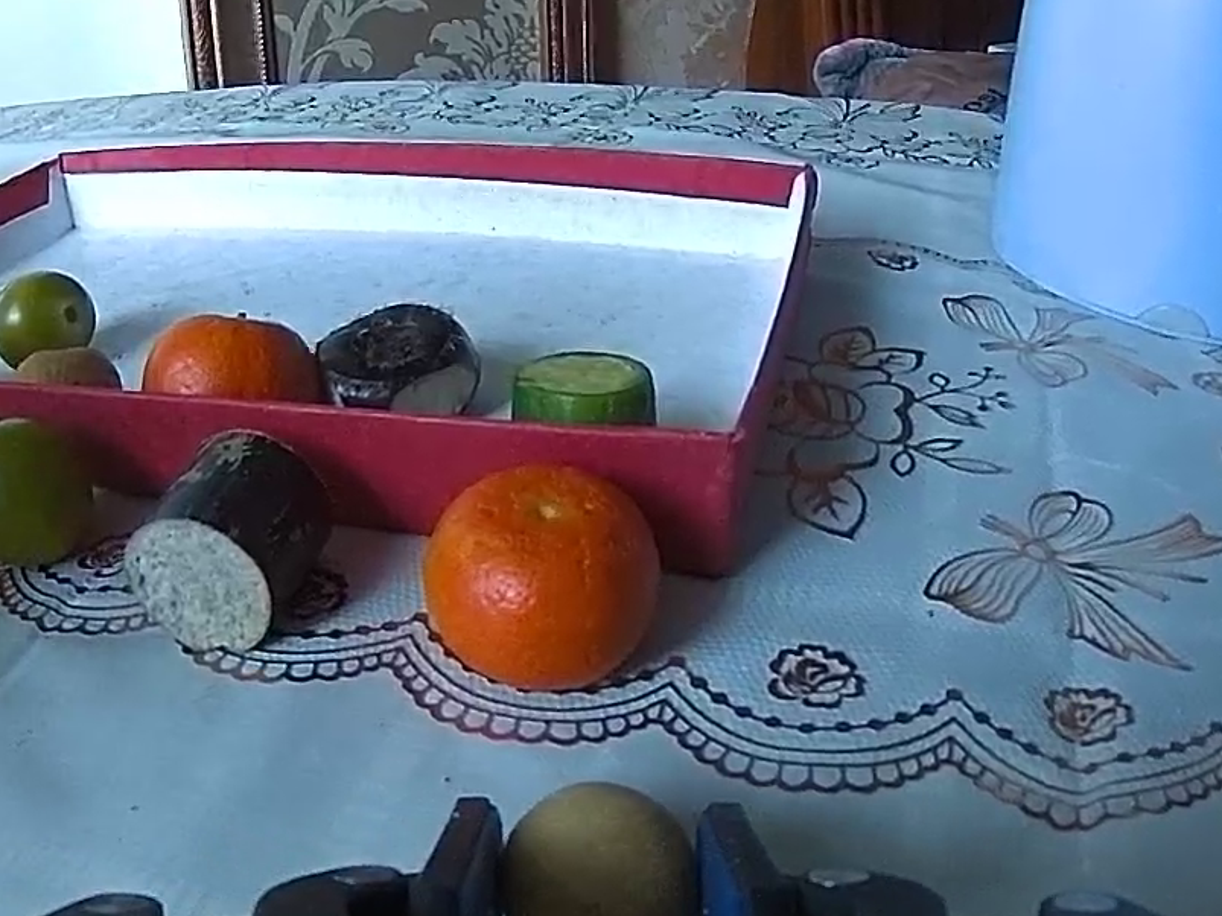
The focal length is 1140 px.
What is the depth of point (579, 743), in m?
0.197
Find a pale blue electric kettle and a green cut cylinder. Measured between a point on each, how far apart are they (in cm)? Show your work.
Pale blue electric kettle: at (1210, 44), depth ≈ 30.7 cm
Green cut cylinder: at (582, 387), depth ≈ 24.1 cm
Gap in the image plane ≈ 24.3 cm
Depth gap = 30.7 − 24.1 = 6.6 cm
Straight-line distance = √(gap in the image plane² + depth gap²) = √(24.3² + 6.6²) = 25.2 cm
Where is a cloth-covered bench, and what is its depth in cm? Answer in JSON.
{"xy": [1088, 805], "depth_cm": 17.7}
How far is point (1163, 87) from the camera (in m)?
0.322
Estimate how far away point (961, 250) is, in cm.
40.5
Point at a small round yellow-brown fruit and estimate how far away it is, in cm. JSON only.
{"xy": [601, 881], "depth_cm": 13.1}
